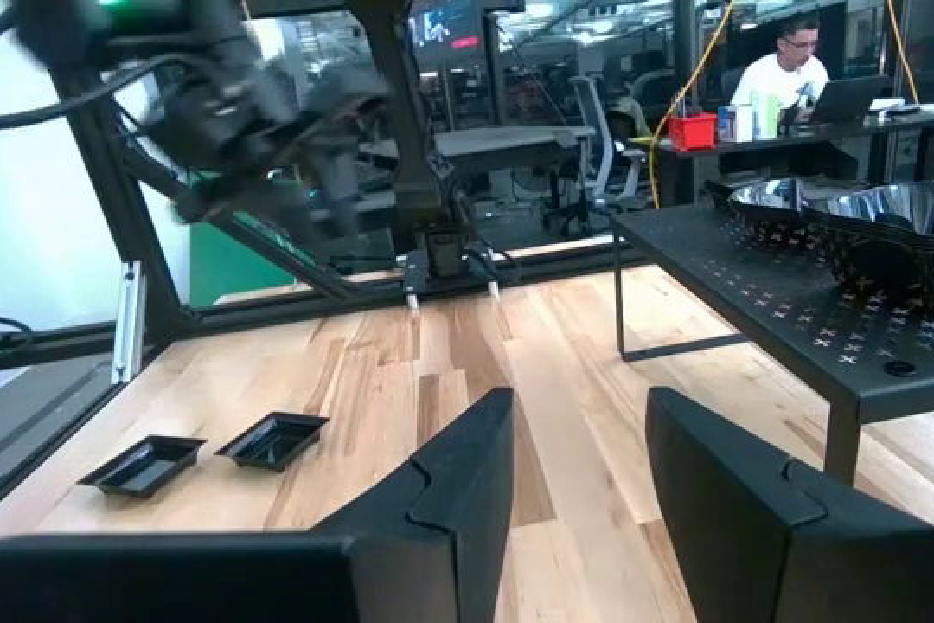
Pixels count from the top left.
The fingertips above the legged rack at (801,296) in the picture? No.
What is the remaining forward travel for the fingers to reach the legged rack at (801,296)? About 6.4 inches.
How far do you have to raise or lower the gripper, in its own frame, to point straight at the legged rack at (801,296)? You'd move 1.2 inches down.
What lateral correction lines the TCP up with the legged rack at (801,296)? About 4.6 inches to the right, I think.
